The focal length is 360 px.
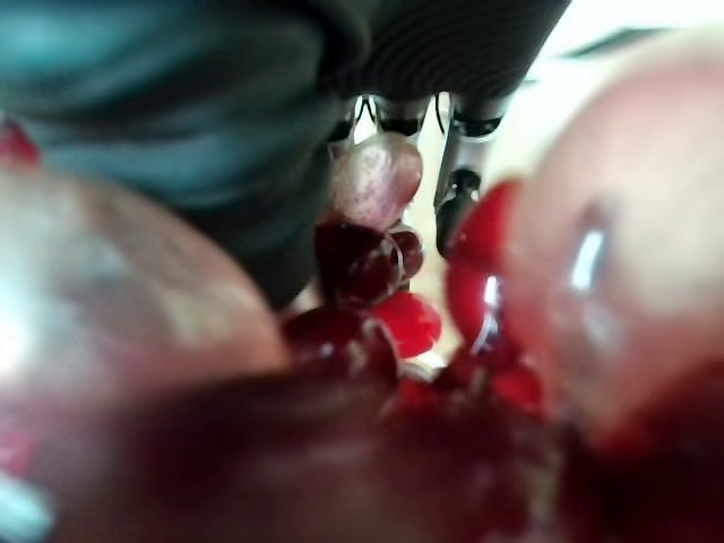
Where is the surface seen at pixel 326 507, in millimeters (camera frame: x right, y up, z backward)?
(-3, -35, -57)

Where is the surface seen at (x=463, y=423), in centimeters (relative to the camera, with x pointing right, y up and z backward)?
(2.5, -2.8, -7.5)

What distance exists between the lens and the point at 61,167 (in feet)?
0.214

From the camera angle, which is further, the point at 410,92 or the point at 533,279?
the point at 533,279

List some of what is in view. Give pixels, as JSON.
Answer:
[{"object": "dark red grapes", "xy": [352, 259]}]

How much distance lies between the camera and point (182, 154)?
0.065 meters

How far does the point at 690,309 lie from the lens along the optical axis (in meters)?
0.086

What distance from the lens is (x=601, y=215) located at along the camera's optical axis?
111mm

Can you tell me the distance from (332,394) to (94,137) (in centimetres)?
6.4

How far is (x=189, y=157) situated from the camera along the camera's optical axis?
0.065 m

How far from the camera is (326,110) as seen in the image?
71mm

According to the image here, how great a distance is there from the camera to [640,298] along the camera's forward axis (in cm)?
9.2

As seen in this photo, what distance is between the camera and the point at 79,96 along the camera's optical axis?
0.054m

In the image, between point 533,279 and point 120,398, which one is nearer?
point 120,398

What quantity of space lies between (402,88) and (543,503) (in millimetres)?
86

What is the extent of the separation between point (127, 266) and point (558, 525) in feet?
0.302

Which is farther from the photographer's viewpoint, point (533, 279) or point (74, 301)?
point (533, 279)

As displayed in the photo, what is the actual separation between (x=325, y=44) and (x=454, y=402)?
79 millimetres
